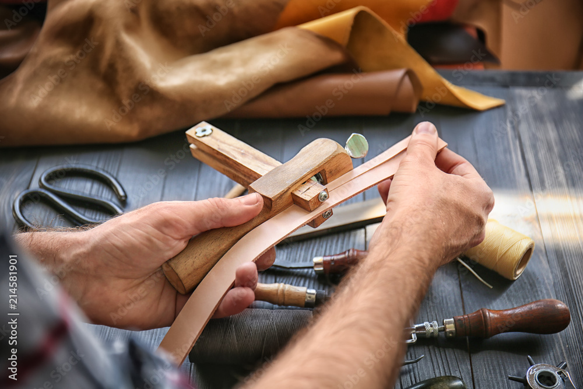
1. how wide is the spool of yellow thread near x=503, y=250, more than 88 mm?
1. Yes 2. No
2
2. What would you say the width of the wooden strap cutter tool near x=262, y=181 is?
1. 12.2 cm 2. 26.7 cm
1
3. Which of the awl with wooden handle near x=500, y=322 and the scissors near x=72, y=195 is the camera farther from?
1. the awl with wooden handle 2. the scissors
2
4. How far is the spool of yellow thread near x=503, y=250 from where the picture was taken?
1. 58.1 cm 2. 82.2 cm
1
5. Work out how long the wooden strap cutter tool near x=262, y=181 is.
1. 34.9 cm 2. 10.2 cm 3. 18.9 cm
3
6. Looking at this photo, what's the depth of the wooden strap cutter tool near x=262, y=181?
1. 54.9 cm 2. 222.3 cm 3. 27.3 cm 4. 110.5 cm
1
